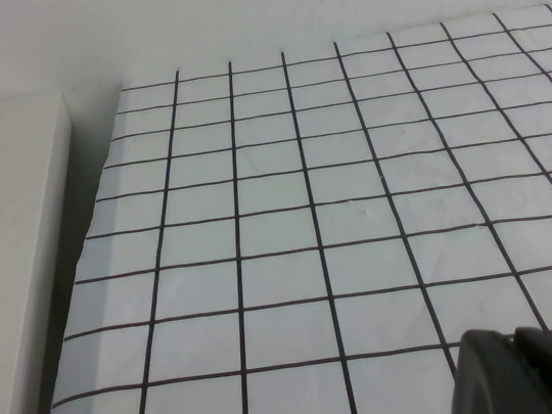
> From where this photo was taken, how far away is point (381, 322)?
about 0.315 meters
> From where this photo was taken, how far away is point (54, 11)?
about 0.511 meters
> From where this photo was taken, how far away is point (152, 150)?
about 0.468 meters
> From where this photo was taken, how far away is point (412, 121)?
about 0.456 meters
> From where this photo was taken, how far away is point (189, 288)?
about 0.350 meters
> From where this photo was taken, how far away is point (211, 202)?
about 0.409 meters
